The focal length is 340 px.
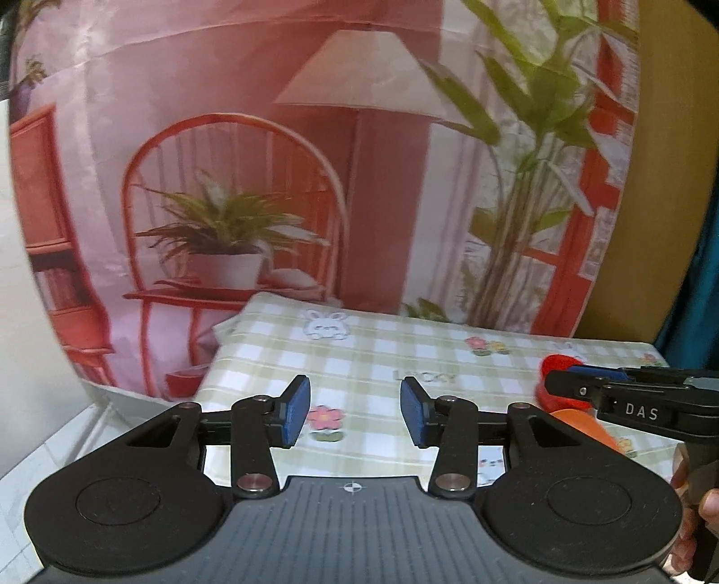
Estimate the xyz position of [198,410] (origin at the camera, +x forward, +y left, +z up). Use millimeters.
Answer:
(87, 45, -33)

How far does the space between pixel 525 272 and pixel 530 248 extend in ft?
0.15

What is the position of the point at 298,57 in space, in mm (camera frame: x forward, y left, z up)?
(359, 69, 326)

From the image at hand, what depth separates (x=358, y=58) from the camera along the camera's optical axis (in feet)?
1.19

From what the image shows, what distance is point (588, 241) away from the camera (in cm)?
48.8

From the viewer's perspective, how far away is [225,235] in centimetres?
53.3

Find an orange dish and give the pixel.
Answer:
(584, 427)

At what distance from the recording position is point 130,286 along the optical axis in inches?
22.31

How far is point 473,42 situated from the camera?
339mm

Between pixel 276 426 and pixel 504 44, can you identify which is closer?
pixel 276 426

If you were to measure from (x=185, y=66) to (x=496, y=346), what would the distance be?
66.3cm

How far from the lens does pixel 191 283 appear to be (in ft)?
1.94

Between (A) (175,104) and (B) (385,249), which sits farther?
(B) (385,249)

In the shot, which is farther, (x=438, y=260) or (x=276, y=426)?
(x=438, y=260)

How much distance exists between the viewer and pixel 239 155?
44.4 cm

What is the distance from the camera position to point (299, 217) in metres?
0.52

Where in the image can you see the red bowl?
(557, 364)

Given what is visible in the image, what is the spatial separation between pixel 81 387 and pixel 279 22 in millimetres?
1076

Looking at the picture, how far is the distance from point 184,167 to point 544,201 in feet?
1.90
